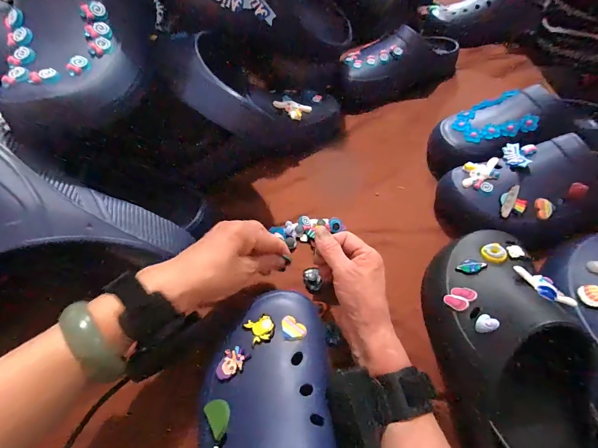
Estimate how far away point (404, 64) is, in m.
0.56
